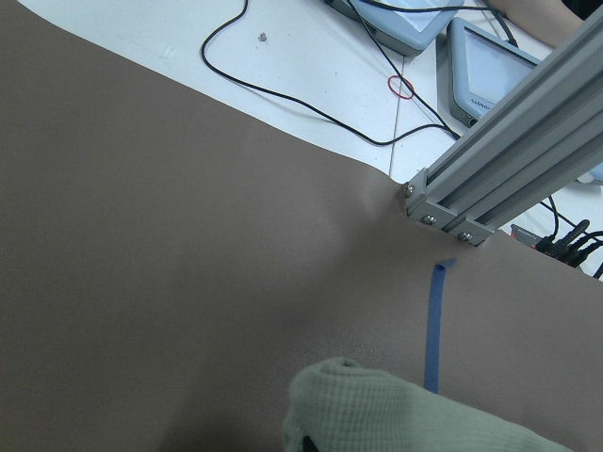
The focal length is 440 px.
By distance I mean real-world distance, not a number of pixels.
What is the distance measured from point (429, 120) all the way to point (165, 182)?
42.1 centimetres

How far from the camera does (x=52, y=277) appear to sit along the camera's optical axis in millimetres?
213

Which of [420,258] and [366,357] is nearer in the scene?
[366,357]

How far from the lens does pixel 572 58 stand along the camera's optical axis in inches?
8.72

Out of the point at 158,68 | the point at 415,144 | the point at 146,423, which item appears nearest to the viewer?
the point at 146,423

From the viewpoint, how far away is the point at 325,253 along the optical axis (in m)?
0.283

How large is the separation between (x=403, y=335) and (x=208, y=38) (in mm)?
389

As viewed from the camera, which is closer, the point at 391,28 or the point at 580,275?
the point at 580,275

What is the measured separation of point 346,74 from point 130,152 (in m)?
0.367

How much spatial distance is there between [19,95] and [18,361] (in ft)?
0.502

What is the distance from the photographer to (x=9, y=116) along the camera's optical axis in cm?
24.4

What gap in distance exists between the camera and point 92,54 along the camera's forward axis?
287 millimetres

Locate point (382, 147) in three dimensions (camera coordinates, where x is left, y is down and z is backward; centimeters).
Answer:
(-9.6, -9.6, -51.7)

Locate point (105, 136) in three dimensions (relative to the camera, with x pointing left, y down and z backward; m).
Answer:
(0.117, -0.055, -0.261)

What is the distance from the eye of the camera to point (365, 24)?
1.964ft

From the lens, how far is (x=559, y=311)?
13.64 inches

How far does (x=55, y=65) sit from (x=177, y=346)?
0.628 ft

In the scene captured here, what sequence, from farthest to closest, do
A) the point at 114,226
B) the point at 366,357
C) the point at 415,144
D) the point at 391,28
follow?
the point at 391,28 > the point at 415,144 > the point at 366,357 > the point at 114,226

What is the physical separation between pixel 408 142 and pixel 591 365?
1.015ft

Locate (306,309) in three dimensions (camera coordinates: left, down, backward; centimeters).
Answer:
(-0.3, 4.8, -25.9)

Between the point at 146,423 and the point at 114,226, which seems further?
the point at 114,226

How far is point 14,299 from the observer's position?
20.2 cm

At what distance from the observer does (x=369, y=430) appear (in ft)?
0.493
